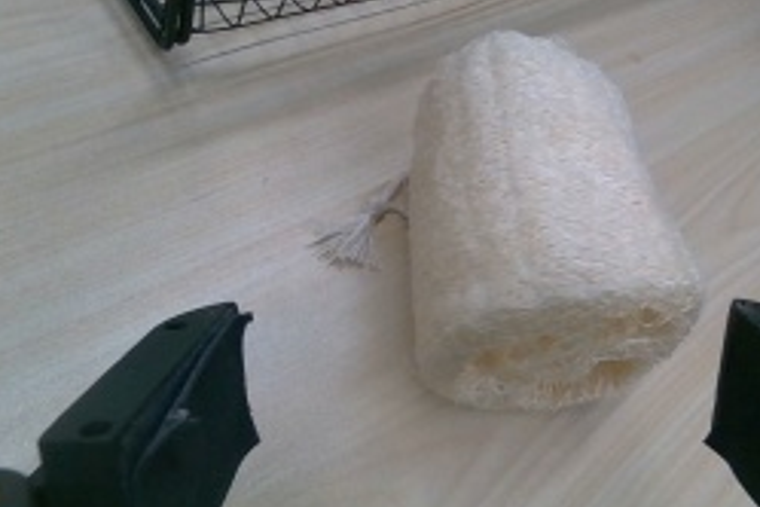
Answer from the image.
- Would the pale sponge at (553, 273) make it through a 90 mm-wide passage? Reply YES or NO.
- YES.
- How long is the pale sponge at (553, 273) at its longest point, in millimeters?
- Approx. 92 mm.
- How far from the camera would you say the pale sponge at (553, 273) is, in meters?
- Approx. 0.130 m.
